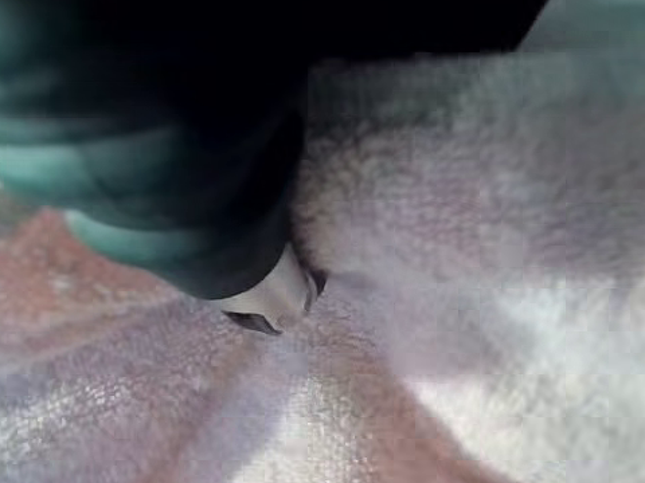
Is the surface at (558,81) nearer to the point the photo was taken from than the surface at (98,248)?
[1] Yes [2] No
2
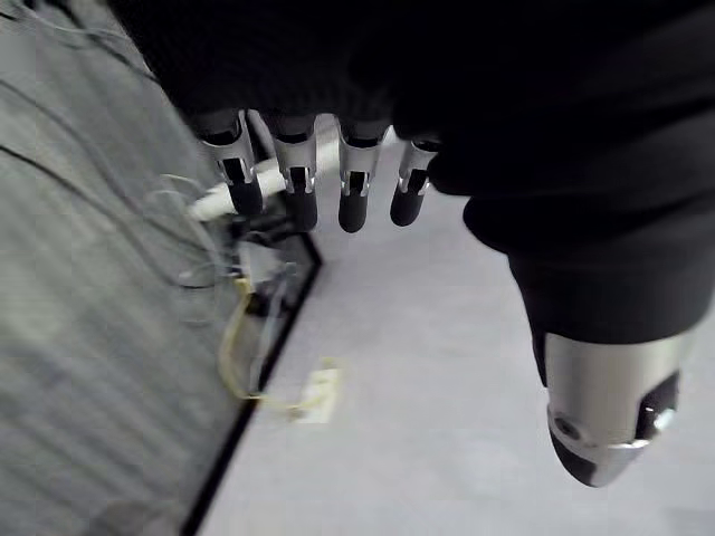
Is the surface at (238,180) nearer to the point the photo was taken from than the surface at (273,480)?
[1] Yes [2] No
1
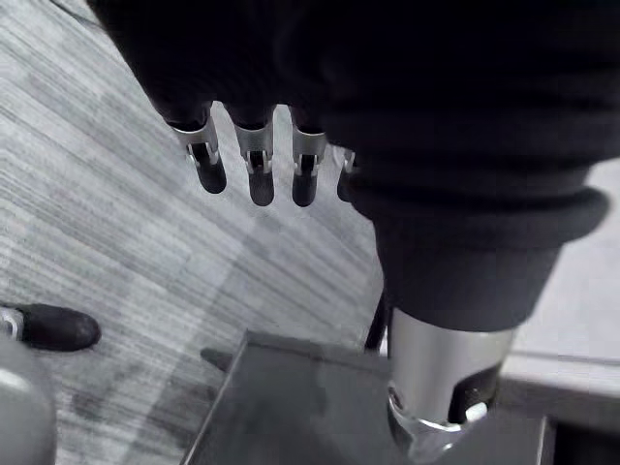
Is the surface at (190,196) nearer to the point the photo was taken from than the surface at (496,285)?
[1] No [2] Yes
1
